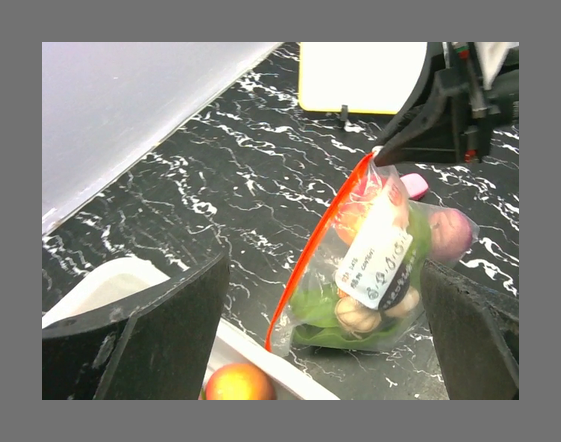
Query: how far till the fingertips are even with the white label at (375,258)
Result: 9.5cm
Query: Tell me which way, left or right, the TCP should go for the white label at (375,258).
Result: right
